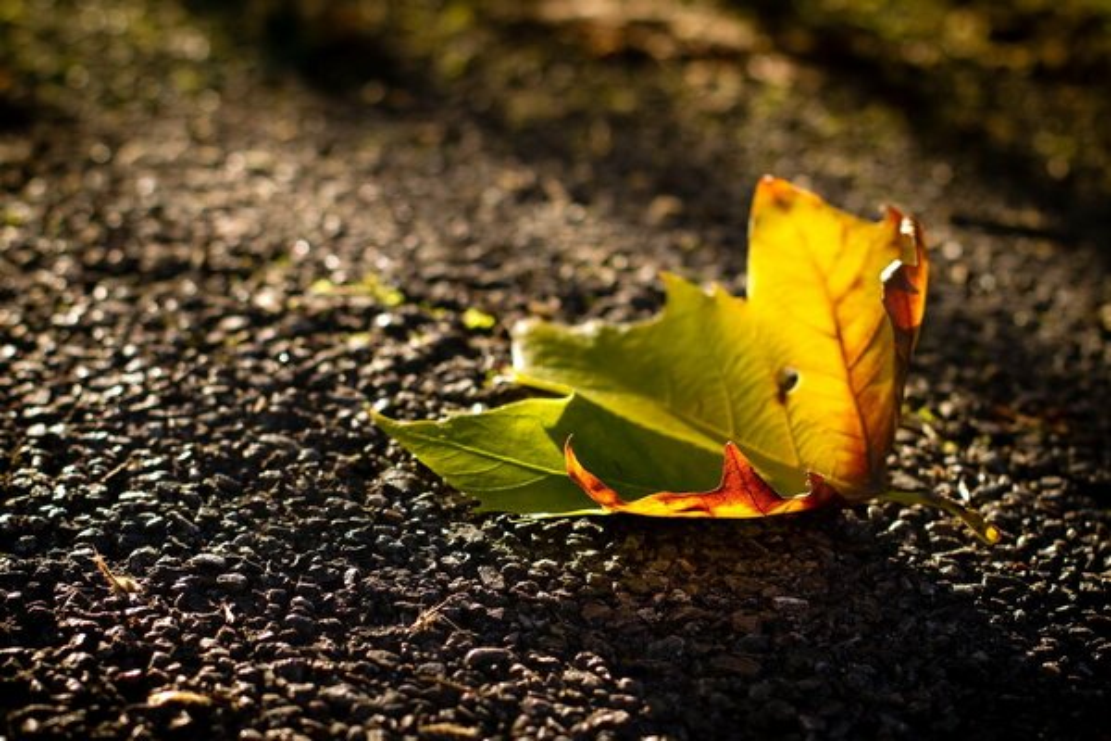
In this picture, how far from the camera is the leaf stem? [inches]
=> Maybe 18.2 inches.
